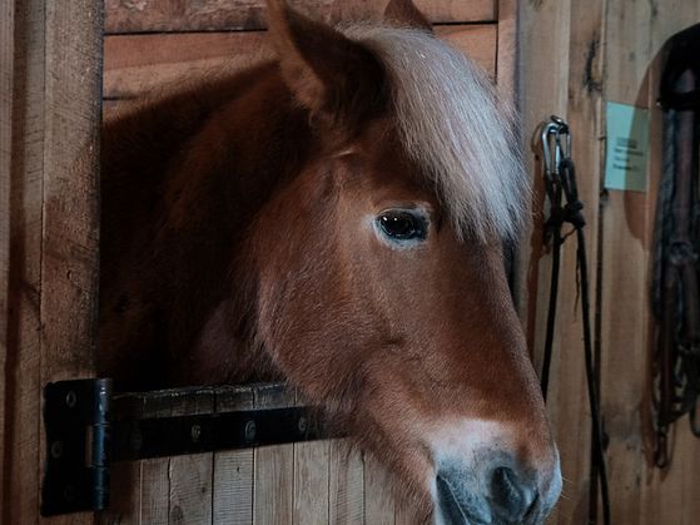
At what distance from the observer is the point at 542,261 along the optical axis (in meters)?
2.09

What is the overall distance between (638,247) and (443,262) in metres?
1.25

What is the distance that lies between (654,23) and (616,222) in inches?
21.1

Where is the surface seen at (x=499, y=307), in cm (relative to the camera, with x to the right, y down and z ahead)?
(21, 6, 132)

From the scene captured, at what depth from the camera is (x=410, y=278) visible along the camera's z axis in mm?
1311

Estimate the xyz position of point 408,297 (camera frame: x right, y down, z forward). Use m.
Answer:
(0.08, 0.05, 1.31)

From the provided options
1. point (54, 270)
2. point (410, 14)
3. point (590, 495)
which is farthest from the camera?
point (590, 495)

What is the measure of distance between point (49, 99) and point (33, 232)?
0.14m

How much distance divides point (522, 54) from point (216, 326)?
0.92 m

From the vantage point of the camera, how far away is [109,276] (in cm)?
163

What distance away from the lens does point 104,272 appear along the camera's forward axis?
1639 millimetres

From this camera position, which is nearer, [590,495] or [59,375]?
[59,375]

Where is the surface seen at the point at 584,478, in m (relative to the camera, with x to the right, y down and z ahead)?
(0.55, 0.50, 2.23)

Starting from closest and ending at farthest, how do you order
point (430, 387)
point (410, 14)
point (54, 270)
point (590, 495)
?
point (54, 270)
point (430, 387)
point (410, 14)
point (590, 495)

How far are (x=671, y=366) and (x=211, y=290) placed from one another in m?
1.46

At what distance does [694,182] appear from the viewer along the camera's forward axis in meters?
2.55

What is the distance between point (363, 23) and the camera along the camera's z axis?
1.64 meters

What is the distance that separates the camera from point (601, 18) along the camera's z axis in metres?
2.23

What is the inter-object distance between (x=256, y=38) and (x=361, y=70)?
41.4 inches

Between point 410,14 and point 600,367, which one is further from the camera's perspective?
point 600,367

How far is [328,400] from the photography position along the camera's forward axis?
1.38 metres

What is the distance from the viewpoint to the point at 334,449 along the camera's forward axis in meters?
1.44

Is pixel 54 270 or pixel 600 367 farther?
pixel 600 367
